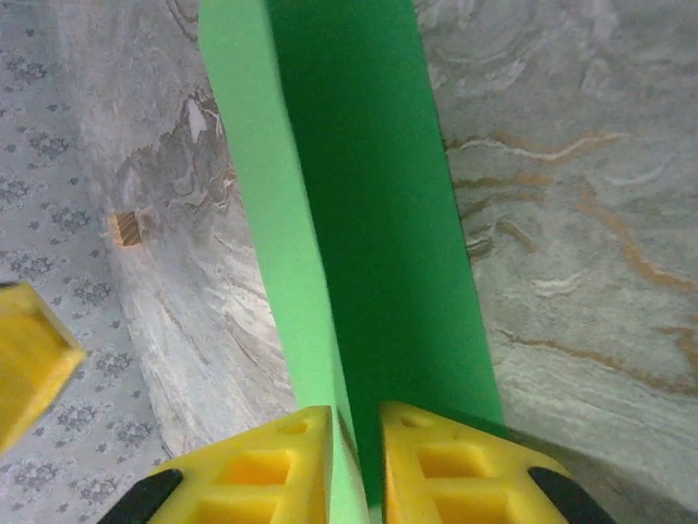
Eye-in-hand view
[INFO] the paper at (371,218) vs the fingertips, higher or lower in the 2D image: higher
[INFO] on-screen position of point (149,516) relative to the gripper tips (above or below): below
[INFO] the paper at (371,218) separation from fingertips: 4 cm
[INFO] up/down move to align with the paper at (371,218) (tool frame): up by 4 cm
